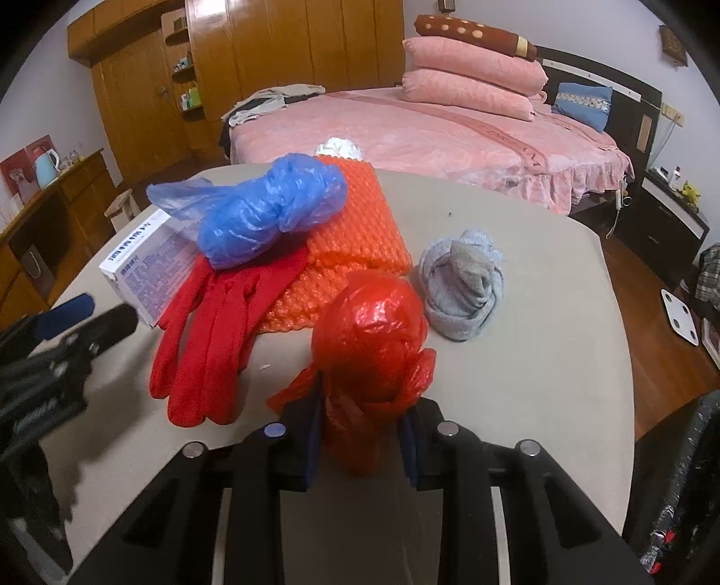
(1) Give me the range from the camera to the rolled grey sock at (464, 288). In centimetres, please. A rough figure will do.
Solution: 12 cm.
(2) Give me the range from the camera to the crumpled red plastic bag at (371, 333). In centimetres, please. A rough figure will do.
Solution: 8 cm.
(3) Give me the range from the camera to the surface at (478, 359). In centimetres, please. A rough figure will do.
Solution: 13 cm.
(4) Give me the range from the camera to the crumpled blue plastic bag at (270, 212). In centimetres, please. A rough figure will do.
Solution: 13 cm.
